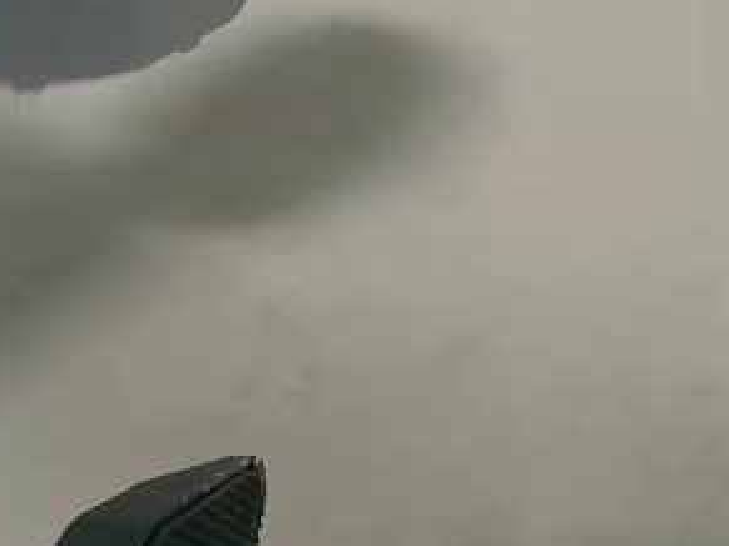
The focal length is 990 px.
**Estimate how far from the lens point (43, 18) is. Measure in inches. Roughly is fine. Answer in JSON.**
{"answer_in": 7}

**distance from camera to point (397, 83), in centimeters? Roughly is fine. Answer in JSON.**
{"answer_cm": 27}

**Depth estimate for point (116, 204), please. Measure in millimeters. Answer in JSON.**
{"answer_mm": 258}

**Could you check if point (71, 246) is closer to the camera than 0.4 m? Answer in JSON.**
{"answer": true}

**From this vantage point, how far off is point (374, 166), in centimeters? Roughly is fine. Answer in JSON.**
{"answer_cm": 25}

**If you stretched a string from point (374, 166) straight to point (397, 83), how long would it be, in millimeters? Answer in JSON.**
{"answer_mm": 34}

